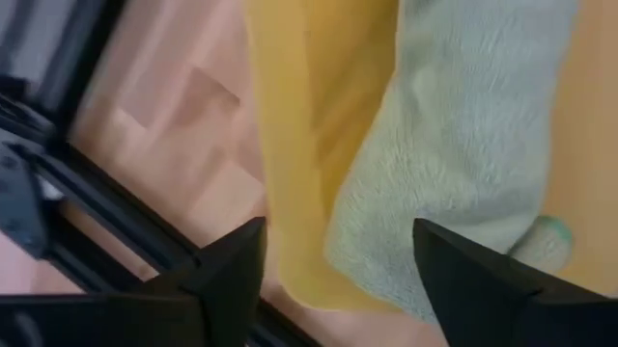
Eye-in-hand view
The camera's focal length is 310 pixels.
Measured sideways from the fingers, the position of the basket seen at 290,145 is 2.3 cm to the left.
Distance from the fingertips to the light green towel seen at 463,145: 5.7 cm.
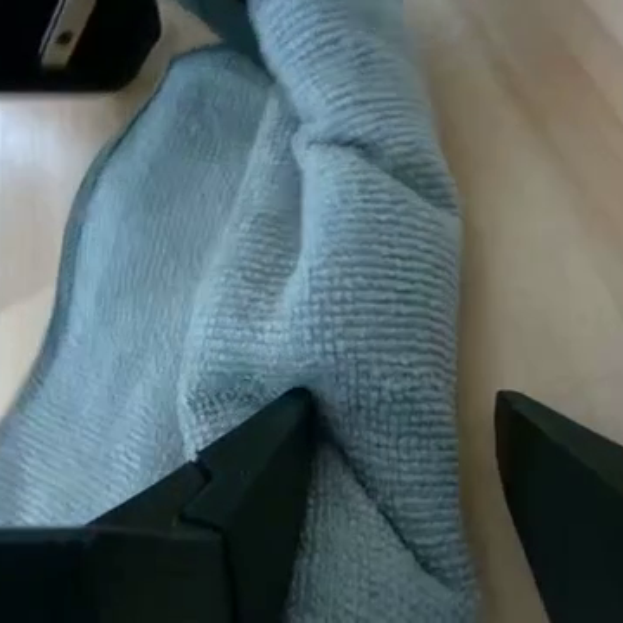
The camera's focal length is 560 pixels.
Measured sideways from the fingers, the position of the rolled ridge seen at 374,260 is 0.6 cm to the left.
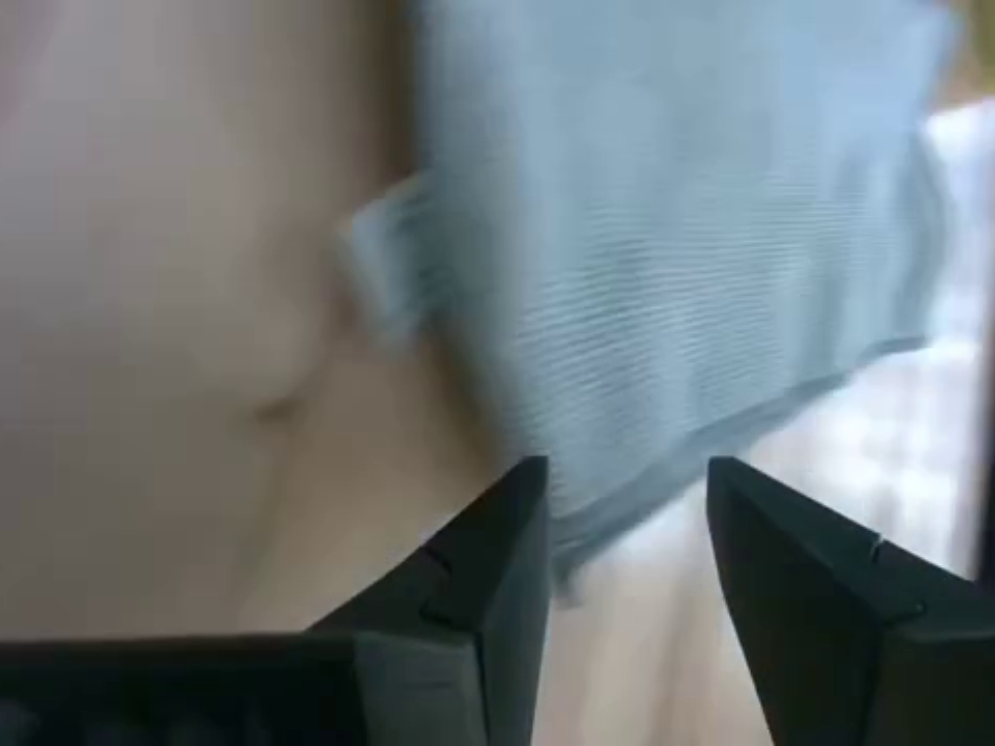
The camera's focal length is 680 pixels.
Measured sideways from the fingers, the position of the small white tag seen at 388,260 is 4.2 cm to the left.
